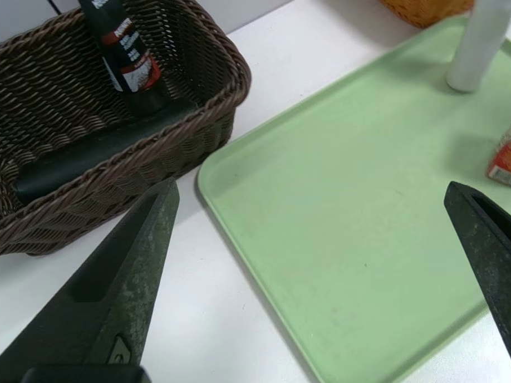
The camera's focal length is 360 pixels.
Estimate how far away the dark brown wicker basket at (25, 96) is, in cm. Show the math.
True size ≈ 19.3 cm
Edge pixels: (26, 32), (110, 217)
Size in pixels = √((110 − 26)² + (217 − 32)²) = 203 px
Distance = focal length × true size ÷ size in pixels = 360 × 19.3 ÷ 203 = 34.2 cm
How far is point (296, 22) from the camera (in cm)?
47.2
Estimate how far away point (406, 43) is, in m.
0.421
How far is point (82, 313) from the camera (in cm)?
7.1
